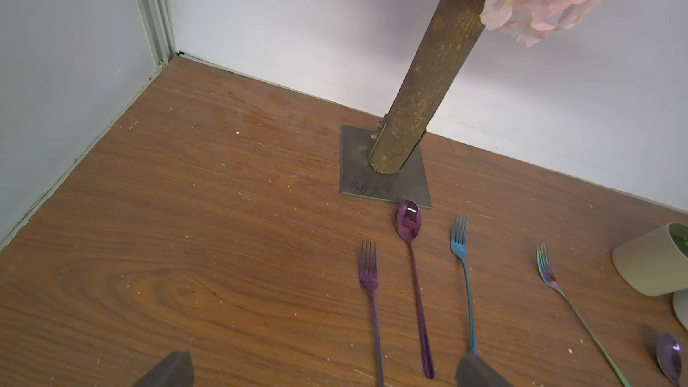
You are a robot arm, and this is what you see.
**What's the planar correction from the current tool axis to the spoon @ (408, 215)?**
12.7 cm to the right and 10.5 cm down

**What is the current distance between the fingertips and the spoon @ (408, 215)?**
approximately 33.2 cm

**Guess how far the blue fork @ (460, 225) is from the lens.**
approximately 44.0 cm

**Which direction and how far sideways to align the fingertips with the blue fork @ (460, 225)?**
22.3 cm to the right

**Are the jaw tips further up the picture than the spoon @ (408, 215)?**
no

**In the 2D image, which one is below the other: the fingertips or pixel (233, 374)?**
pixel (233, 374)

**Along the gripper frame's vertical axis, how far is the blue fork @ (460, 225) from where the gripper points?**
13.8 cm down

